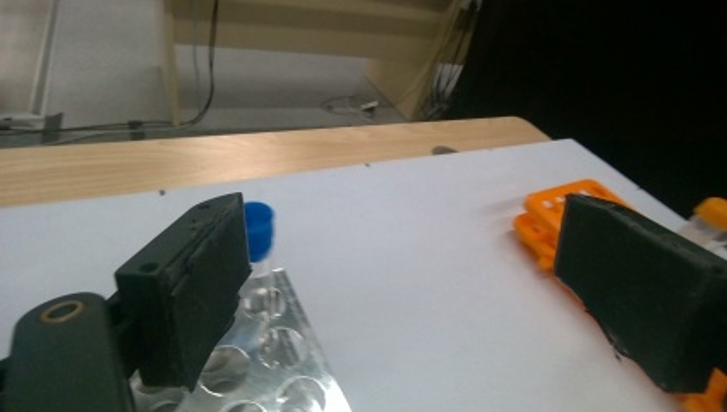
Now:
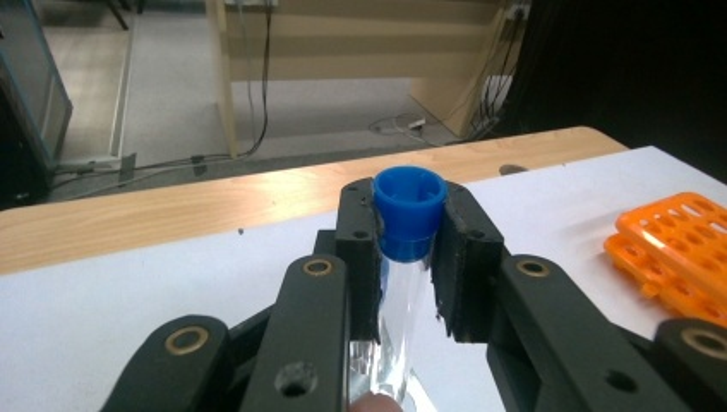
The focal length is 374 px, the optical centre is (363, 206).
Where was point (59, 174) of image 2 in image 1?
out of view
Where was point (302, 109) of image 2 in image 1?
[253, 80]
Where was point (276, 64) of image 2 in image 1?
[225, 30]
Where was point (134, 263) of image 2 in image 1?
[39, 218]
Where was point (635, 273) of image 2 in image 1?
[535, 248]
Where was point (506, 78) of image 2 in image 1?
[457, 67]
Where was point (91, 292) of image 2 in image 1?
out of view
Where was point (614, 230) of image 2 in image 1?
[523, 210]
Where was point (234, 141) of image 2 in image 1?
[176, 108]
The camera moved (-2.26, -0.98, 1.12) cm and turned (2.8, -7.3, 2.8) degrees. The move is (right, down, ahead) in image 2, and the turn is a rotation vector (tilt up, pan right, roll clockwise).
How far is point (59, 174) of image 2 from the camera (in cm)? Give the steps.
Same point in image 1: out of view, so can't triangulate
Estimated depth ≈ 134.8 cm
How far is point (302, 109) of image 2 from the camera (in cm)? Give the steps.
Same point in image 1: (253, 80)
Lens distortion: small
Corrected for the turn = (253, 80) rotated by (-2.8, 7.3, -2.8) degrees = (299, 107)
Shift in x = 299 - 302 = -3 px, too small to triangulate
Estimated depth ≈ 201.8 cm
